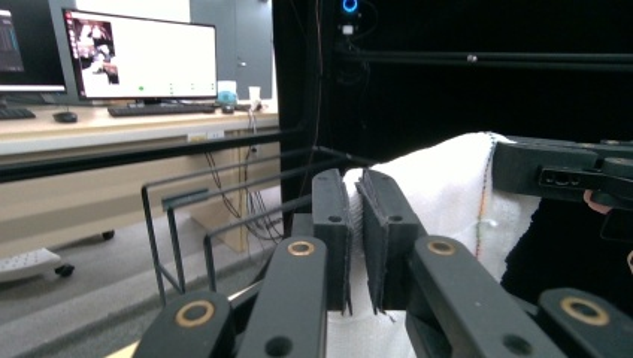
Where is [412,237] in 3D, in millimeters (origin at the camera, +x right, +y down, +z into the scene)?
(23, 14, 79)

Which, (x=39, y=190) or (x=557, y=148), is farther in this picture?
(x=39, y=190)

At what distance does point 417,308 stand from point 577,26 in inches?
42.89

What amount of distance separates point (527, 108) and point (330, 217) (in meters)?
1.10

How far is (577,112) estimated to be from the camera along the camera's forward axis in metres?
0.88

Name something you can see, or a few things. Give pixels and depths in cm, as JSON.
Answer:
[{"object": "towel", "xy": [448, 194], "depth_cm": 15.4}]

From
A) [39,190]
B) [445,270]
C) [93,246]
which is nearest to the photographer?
[445,270]

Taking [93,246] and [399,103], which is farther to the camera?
[93,246]

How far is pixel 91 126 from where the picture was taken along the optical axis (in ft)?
3.75

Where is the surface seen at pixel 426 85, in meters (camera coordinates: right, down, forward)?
(0.401, -0.344, 1.186)

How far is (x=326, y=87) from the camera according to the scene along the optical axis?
135.4 centimetres

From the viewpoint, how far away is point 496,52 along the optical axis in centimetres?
97.9

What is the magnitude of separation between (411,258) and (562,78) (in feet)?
3.54

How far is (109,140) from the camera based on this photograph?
1.15m

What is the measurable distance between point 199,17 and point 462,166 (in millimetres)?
4463

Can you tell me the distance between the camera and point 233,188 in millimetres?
1535

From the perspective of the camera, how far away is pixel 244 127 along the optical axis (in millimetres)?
1533

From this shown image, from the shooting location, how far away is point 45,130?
3.433 feet
